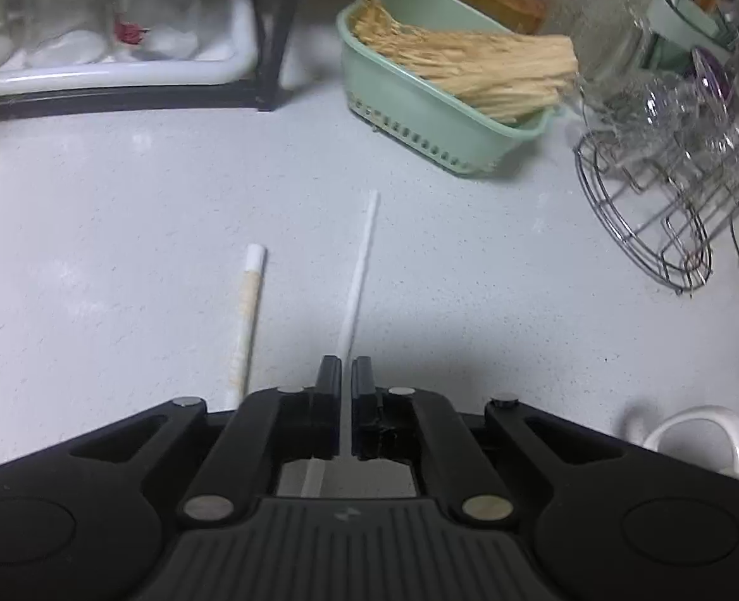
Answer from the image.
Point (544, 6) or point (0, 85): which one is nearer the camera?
Point (0, 85).
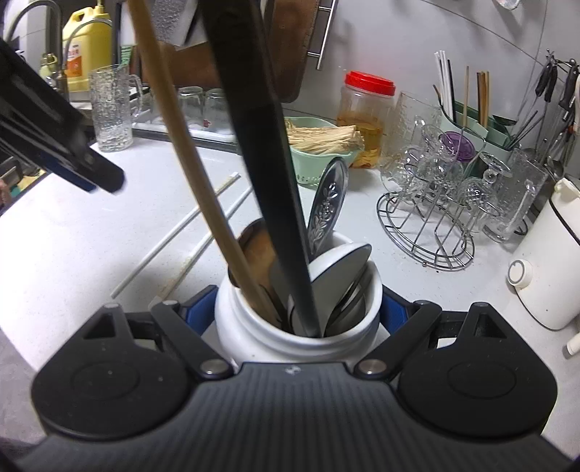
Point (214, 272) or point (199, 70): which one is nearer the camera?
Point (214, 272).
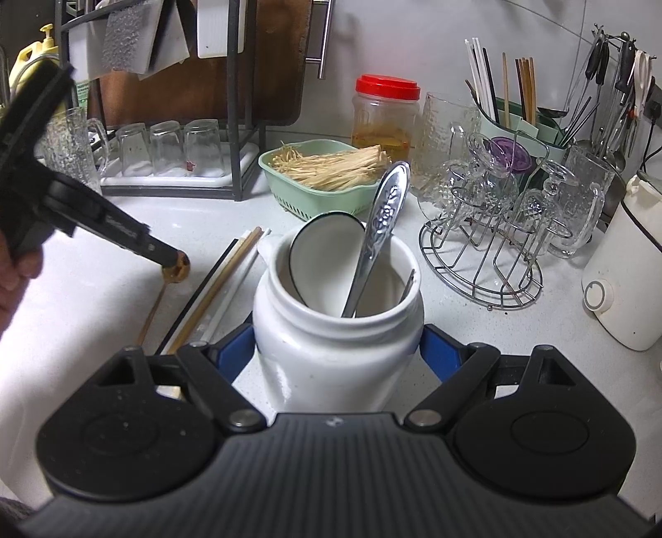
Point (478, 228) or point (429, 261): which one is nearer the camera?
Point (429, 261).
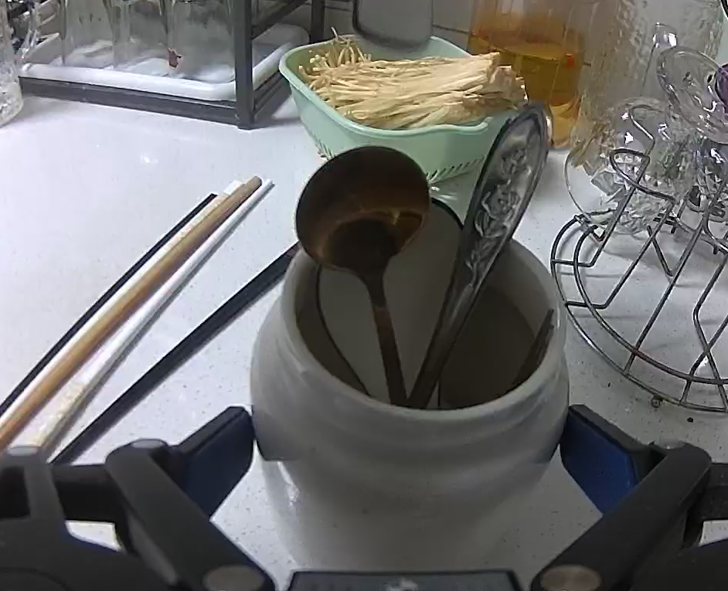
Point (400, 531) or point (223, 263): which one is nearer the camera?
Point (400, 531).
